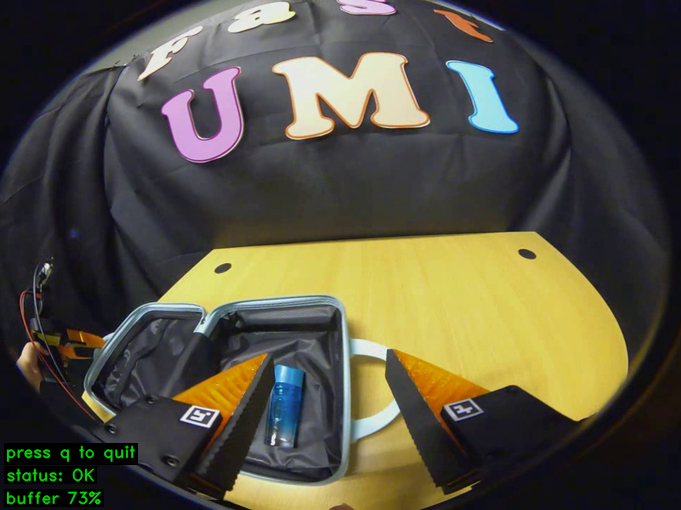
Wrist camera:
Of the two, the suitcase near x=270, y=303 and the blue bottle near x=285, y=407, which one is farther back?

I think the suitcase.

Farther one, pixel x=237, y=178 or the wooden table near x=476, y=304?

Pixel x=237, y=178 lies farther out.

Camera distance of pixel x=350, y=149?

It's roughly 541 mm from the lens.

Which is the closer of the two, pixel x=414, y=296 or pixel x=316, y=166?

Pixel x=414, y=296, it seems.

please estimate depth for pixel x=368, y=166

Close to 565 mm.

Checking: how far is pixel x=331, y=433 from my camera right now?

194 mm from the camera.

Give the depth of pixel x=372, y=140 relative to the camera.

The camera is 527 mm from pixel x=372, y=140.

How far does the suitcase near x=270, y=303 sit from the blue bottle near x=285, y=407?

approx 190 mm

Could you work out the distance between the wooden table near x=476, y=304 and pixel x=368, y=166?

I'd say 465 mm.

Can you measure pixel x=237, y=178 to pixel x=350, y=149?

I get 328 mm.

